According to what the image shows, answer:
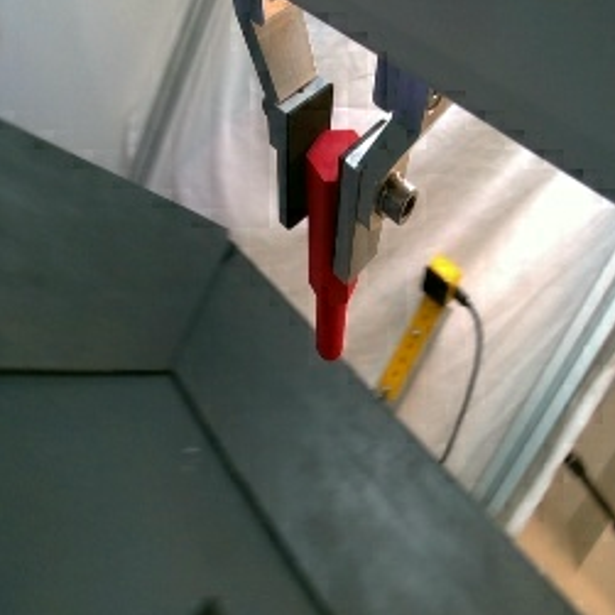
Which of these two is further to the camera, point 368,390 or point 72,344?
point 368,390

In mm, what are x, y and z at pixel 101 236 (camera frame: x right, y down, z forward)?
(-268, -70, 493)

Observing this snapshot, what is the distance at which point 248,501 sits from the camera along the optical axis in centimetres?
48.4

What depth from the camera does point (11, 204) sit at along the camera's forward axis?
0.409 meters

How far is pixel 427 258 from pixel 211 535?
0.431 metres

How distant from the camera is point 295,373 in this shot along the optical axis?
57.2cm

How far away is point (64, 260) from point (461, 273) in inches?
21.41

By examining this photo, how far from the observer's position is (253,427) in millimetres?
530

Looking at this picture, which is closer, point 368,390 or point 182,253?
point 368,390

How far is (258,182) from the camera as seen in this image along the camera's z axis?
768mm

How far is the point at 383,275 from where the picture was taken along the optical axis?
2.069ft

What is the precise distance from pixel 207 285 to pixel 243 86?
1.236 feet

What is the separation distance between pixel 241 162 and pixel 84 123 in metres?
0.417

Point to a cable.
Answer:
[479, 351]

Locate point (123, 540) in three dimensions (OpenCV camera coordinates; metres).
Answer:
(-0.168, 0.160, 0.344)

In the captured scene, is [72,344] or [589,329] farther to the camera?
[589,329]

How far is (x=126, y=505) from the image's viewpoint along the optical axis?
0.371 metres

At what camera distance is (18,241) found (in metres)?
0.412
